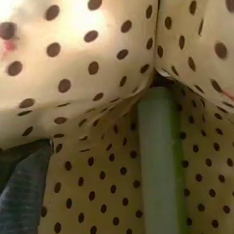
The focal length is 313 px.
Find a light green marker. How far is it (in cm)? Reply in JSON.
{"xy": [163, 194], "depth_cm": 12.9}
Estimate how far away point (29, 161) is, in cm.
7.6
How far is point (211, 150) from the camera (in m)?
0.128
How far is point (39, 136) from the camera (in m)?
0.091
